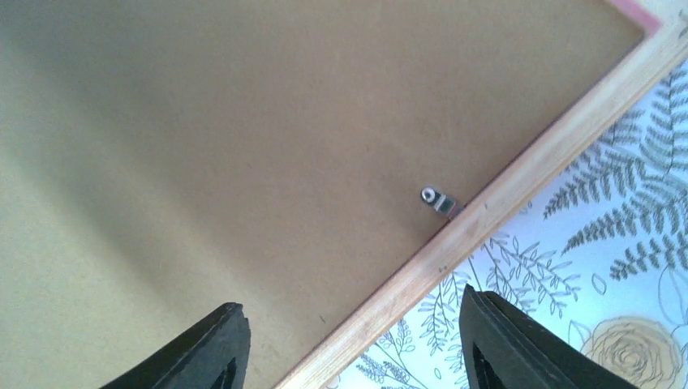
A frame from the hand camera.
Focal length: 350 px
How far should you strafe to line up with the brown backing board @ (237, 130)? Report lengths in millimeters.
Left: 63 millimeters.

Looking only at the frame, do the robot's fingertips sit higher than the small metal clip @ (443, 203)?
No.

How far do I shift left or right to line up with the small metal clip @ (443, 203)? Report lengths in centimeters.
Right: 4 centimeters.

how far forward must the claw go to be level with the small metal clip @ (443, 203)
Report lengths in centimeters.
Roughly 7 centimeters.

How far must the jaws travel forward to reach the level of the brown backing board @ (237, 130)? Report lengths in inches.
Roughly 4 inches.

